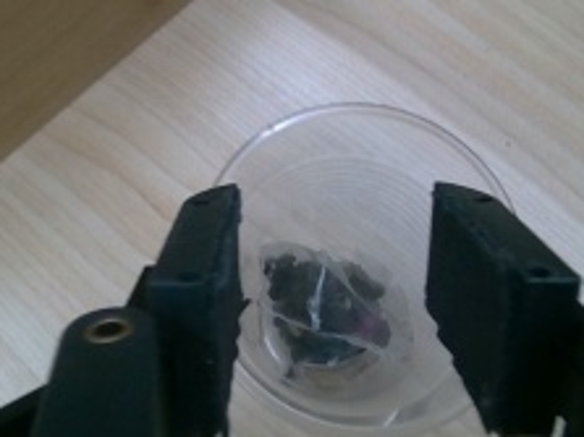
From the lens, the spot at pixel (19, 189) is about 22 centimetres away.
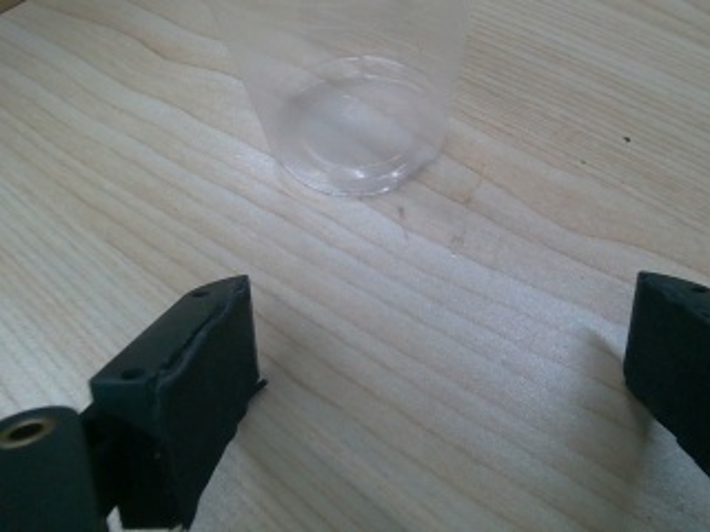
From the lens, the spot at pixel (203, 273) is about 12 centimetres away.
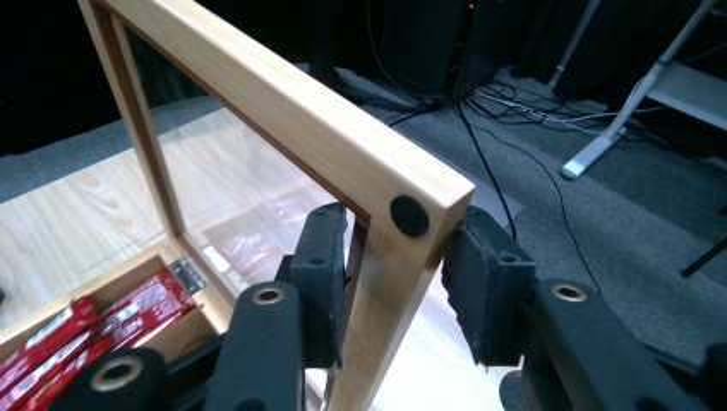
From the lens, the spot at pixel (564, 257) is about 124 centimetres away.
